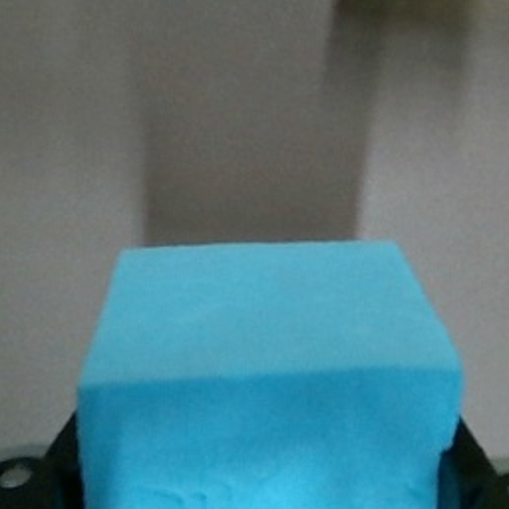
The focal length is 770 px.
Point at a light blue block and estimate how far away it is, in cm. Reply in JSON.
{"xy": [269, 392], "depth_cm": 11.6}
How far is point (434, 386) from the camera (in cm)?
12.0
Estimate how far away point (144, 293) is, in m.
0.141
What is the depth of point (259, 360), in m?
0.118
